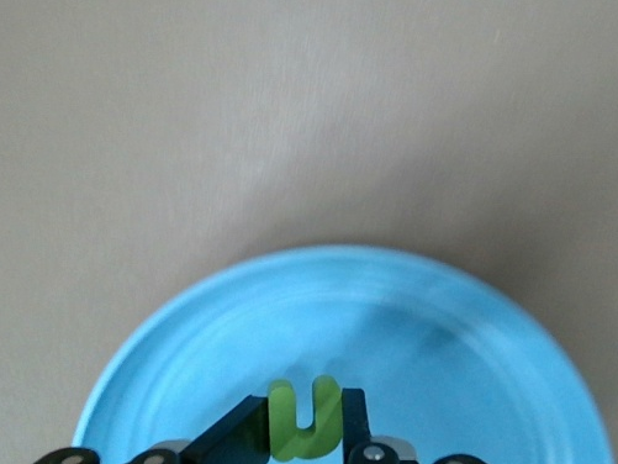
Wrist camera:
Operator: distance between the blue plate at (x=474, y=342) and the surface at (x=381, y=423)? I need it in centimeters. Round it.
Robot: 5
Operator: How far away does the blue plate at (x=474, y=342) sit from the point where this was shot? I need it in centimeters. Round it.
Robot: 17
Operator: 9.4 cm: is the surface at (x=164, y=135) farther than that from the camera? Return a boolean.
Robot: True
